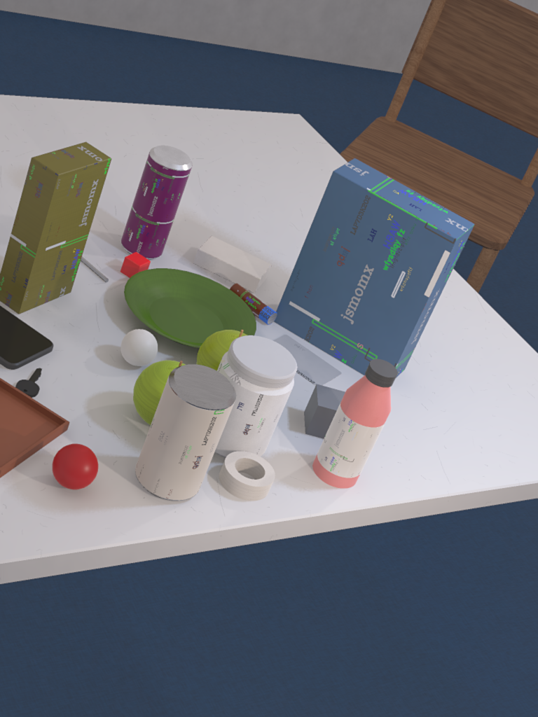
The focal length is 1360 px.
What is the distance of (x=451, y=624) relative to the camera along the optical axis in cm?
267.0

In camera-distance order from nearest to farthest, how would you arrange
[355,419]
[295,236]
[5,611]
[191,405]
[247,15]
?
1. [191,405]
2. [355,419]
3. [295,236]
4. [5,611]
5. [247,15]

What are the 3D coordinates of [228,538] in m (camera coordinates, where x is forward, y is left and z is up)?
(1.316, 0.040, -0.173)

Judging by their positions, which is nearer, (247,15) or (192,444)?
(192,444)

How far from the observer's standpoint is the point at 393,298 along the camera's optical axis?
5.111 feet

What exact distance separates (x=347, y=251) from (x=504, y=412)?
0.29 metres

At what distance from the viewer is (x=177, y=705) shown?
7.442 feet

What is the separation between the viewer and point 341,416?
138.2cm

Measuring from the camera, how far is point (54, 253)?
1468mm

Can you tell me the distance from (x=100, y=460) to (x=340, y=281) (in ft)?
1.32

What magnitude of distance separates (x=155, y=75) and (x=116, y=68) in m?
0.13

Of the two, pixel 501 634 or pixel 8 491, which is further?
pixel 501 634

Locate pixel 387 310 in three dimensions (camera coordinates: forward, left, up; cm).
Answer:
(156.7, -13.6, 5.5)

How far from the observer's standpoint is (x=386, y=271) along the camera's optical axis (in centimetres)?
154.9

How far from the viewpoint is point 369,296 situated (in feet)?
5.15

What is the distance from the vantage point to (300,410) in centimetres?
150.9

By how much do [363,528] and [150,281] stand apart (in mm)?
1346
